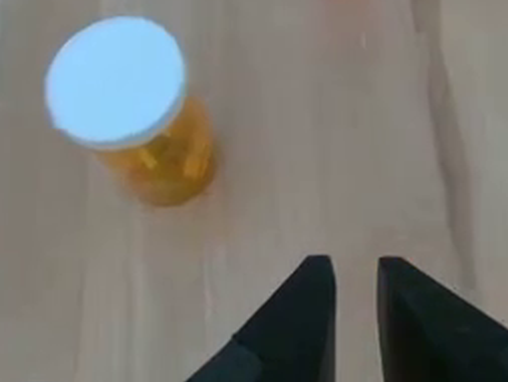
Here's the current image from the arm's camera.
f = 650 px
Given the location of the small amber bottle at 125,109, what camera-frame translation (left/right, up/down, forward/back) would bring the small white cap at 117,71 to it? Measure in centimetres.
0.4 cm to the right, 1.2 cm down, 0.5 cm back
Robot gripper fingers open to 3 cm: is the small white cap at 117,71 too wide to fit between them? Answer yes or no.
yes
Is the small amber bottle narrow enough to fit between fingers with a 2 cm opening? Answer yes or no.
no
